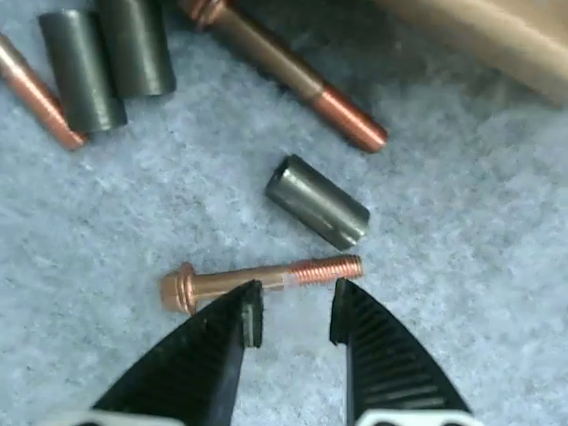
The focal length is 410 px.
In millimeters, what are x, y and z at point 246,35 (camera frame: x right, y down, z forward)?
(-11, -54, 127)

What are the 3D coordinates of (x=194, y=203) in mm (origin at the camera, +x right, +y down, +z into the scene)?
(-33, -3, 155)

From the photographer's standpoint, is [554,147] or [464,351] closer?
[554,147]

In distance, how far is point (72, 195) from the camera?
156mm

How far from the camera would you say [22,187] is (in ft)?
0.511

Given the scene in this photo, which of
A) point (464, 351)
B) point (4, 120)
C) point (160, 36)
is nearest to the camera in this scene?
point (160, 36)

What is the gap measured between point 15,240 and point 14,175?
27 mm

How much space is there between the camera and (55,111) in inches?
5.49

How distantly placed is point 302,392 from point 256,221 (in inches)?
3.42

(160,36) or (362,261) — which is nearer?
(160,36)

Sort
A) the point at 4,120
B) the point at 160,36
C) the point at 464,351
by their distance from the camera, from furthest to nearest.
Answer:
the point at 464,351 → the point at 4,120 → the point at 160,36

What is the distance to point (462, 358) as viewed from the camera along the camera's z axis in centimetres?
17.6

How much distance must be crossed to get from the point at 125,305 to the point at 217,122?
0.087m

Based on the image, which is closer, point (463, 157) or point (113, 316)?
point (463, 157)

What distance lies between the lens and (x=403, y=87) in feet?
0.445

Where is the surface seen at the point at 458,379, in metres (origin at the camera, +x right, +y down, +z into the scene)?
(0.077, 0.073, 0.180)

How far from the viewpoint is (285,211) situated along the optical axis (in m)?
0.154

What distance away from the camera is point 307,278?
16.1 centimetres

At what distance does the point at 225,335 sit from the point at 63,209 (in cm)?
9.4

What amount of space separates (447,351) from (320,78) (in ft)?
0.409

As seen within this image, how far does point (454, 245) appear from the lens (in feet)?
0.511

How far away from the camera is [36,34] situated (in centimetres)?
13.5

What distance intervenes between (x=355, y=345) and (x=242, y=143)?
8.0 centimetres
